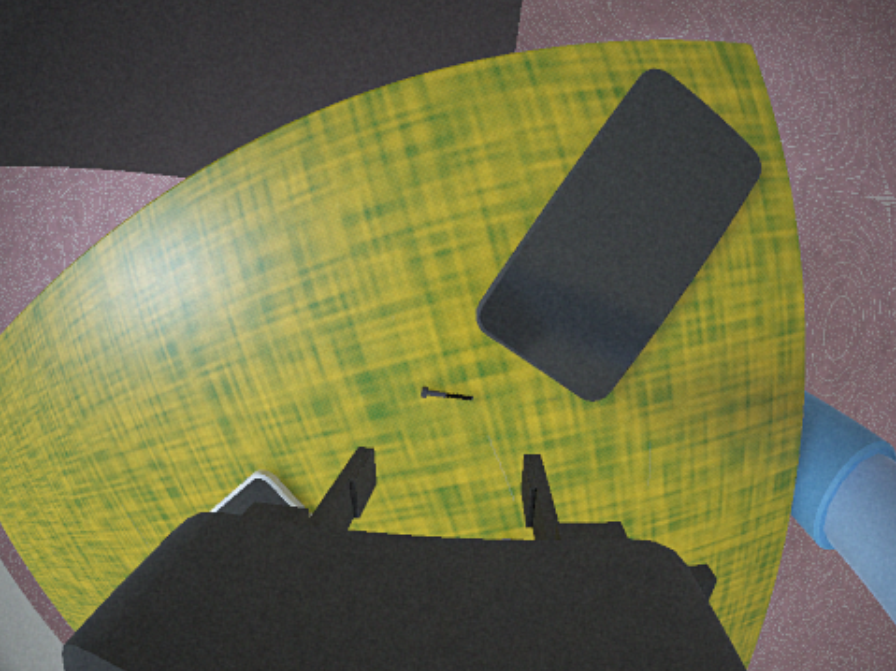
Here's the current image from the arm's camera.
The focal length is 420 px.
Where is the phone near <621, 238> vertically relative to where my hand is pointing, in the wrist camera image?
Up by 0.076m.
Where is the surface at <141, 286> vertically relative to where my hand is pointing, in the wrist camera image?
Up by 0.066m.
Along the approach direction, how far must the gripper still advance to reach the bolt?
0.077m.
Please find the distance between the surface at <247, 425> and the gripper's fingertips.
0.149m.
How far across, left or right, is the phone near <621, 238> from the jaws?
Right by 0.071m.
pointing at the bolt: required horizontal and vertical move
Left by 0.009m, then up by 0.001m.
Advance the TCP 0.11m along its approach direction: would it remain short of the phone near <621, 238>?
No.
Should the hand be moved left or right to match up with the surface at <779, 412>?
Right.
